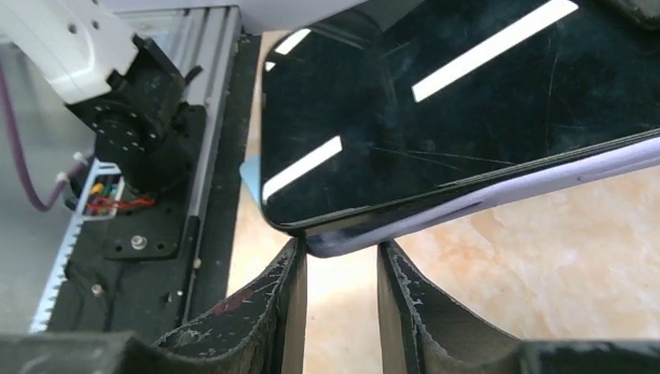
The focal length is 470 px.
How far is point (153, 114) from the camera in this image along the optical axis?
0.398m

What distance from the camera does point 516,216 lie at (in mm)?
440

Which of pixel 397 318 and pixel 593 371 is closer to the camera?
pixel 593 371

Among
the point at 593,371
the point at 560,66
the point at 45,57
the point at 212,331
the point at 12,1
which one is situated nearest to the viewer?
the point at 593,371

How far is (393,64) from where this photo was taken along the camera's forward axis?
4.81 inches

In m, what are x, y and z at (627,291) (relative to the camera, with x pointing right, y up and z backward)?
(0.256, -0.090, -0.385)

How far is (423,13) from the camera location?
0.125 metres

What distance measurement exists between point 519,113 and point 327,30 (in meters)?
0.064

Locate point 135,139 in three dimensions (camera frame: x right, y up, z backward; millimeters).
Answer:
(-164, 40, -404)

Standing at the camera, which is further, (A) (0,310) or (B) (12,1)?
(A) (0,310)

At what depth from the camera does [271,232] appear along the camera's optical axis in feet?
1.492

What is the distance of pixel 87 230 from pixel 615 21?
48.3 cm

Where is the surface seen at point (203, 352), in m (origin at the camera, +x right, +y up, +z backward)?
(-0.018, -0.024, -0.068)

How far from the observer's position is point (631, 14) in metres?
0.097

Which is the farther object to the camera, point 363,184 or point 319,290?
point 319,290

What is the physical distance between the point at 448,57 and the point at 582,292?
13.93 inches

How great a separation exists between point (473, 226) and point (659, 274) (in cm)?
16.4

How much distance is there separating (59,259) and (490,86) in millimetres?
464

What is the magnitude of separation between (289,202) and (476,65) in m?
0.057

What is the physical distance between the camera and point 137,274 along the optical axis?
1.438ft

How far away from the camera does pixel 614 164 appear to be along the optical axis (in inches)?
3.60

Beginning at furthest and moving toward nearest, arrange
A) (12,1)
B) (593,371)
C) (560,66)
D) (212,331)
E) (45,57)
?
1. (45,57)
2. (12,1)
3. (560,66)
4. (212,331)
5. (593,371)

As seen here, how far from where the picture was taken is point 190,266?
17.44 inches
